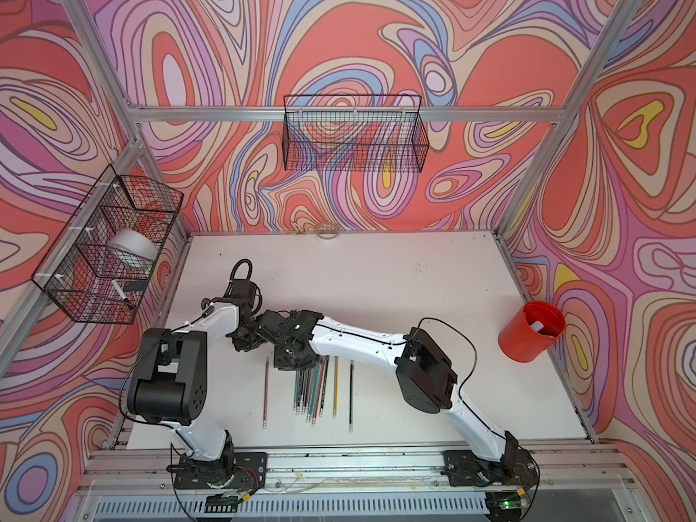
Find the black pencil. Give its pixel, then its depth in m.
(351, 369), 0.896 m
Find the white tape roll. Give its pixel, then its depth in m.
(132, 241), 0.759 m
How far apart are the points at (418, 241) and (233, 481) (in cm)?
91.8
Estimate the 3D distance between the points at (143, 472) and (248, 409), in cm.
25.9
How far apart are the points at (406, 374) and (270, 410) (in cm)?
46.0
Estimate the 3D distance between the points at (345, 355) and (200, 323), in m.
0.258
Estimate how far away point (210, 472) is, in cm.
68.7
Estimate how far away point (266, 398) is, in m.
0.856
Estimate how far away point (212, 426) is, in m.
0.609
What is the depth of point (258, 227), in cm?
124.6
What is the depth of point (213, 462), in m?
0.633
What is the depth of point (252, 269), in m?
0.886
